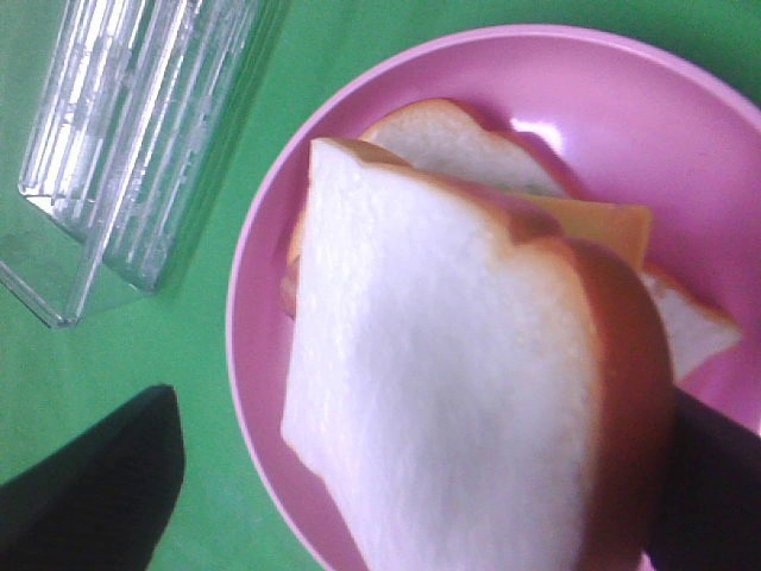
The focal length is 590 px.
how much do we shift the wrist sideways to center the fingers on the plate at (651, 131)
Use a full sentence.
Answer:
The left/right gap between the gripper fingers and the plate at (651, 131) measures 8.5 cm to the right.
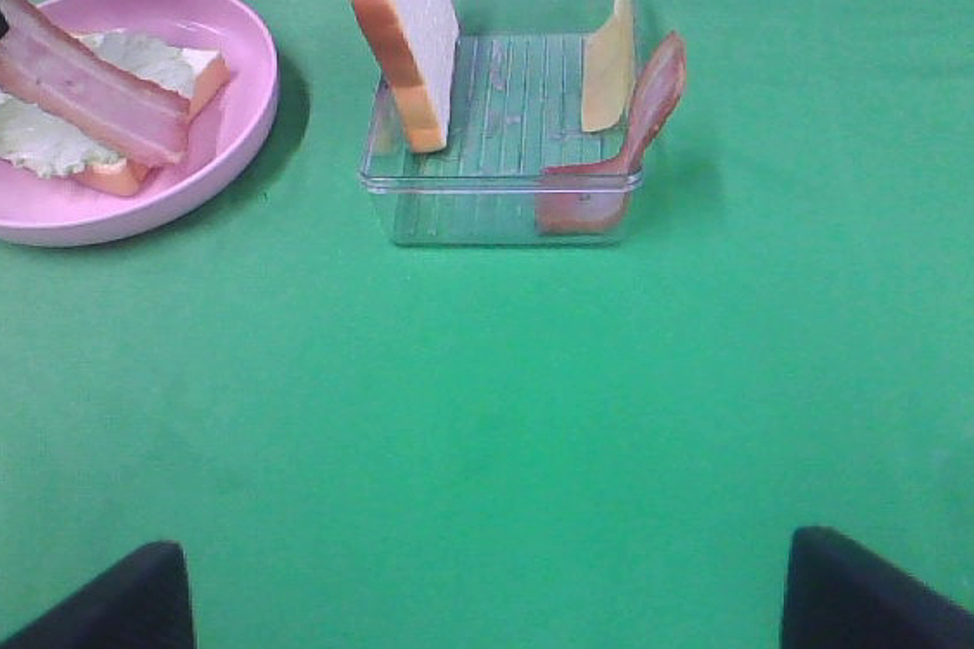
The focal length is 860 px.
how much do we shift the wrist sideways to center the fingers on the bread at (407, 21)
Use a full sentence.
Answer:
The left/right gap between the gripper fingers and the bread at (407, 21) measures 2.7 cm to the left.
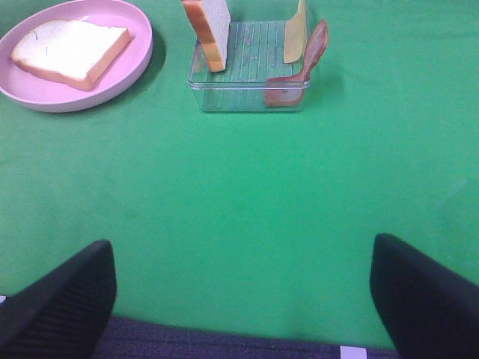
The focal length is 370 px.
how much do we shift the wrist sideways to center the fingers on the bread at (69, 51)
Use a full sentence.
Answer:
The left/right gap between the gripper fingers and the bread at (69, 51) measures 20.6 cm to the left.
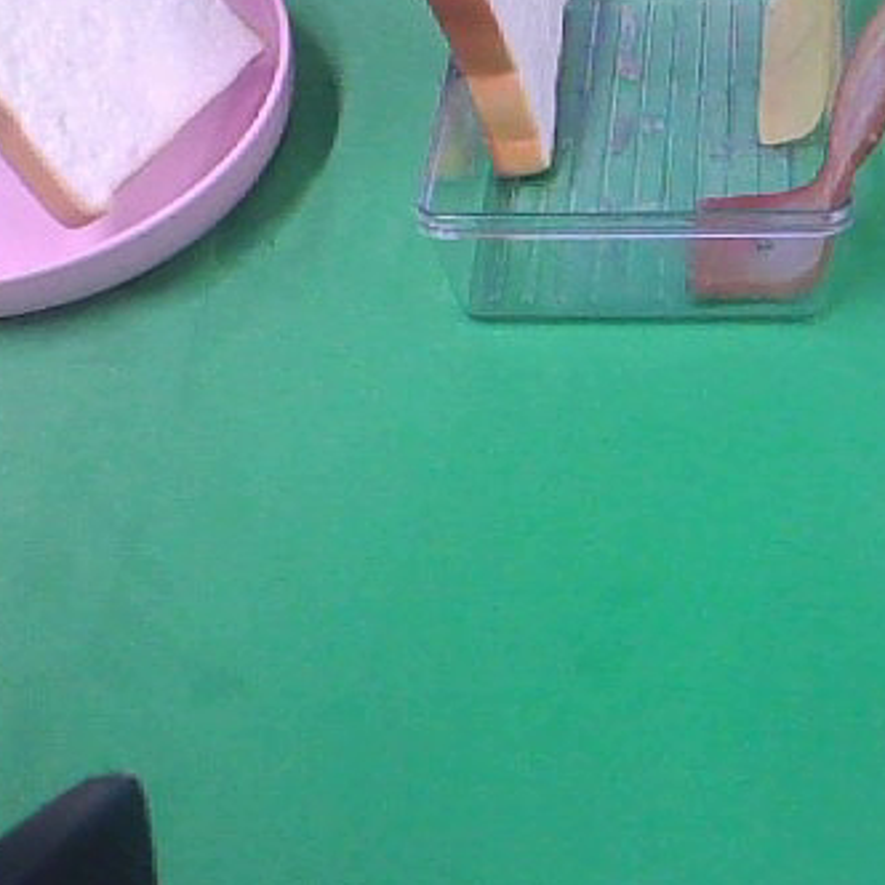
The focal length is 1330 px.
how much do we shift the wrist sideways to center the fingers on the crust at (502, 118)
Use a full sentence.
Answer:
The left/right gap between the gripper fingers and the crust at (502, 118) measures 2.5 cm to the left.
